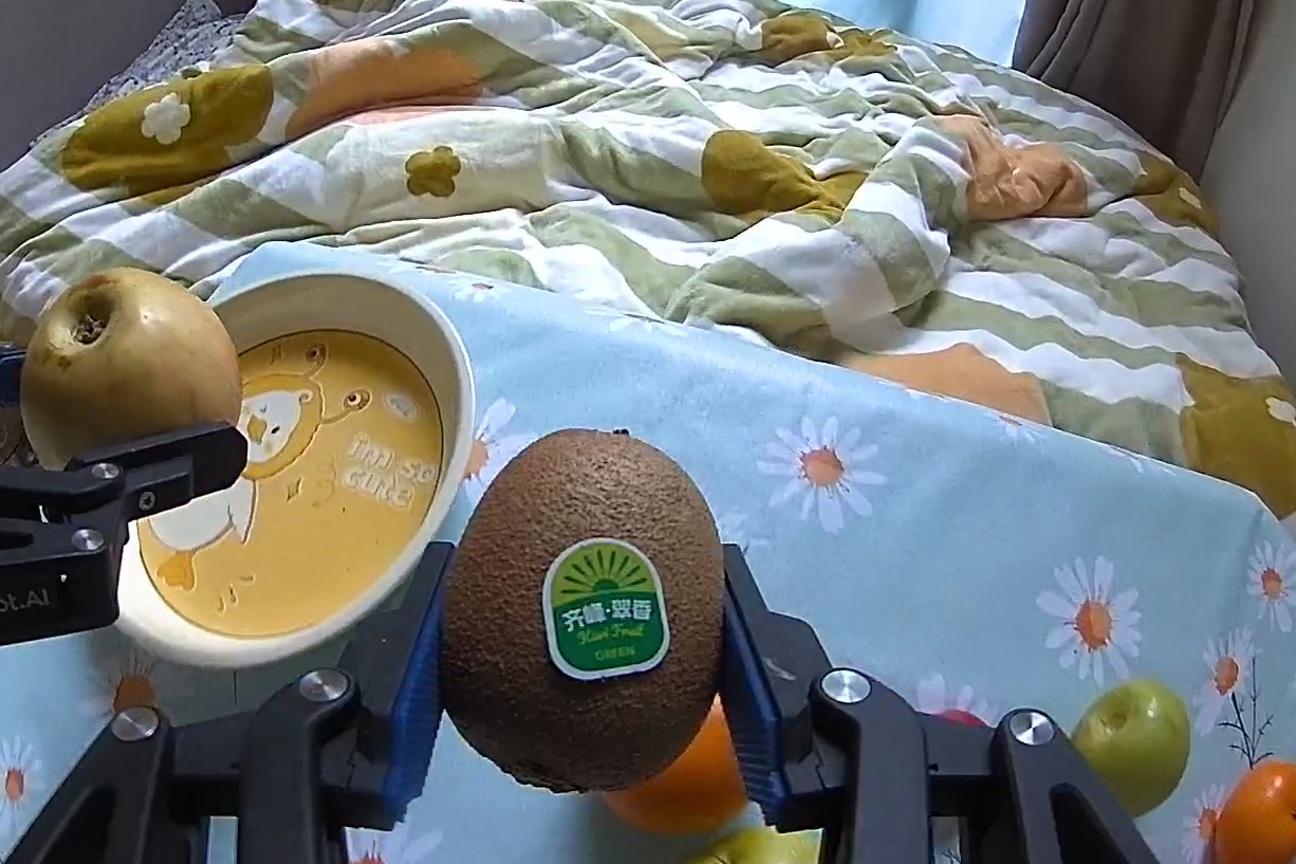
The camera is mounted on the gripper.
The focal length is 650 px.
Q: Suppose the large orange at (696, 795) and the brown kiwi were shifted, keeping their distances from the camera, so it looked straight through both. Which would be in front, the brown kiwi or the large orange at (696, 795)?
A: the brown kiwi
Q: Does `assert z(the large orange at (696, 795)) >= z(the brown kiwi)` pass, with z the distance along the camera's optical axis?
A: yes
